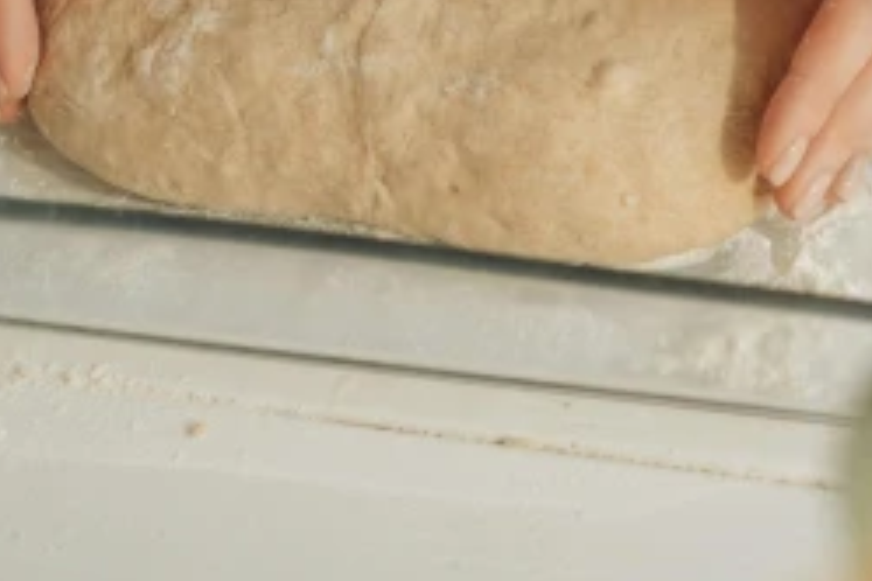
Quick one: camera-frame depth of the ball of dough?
90.7 centimeters
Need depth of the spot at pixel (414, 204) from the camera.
90.3 centimeters
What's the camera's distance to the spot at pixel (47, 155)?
92.8 centimeters
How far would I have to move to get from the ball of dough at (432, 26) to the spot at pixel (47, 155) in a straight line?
12.0 centimeters
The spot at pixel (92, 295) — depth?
87.9 centimeters
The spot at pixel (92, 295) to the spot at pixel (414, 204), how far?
9.1 centimeters
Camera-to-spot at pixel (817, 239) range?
90.1 centimeters
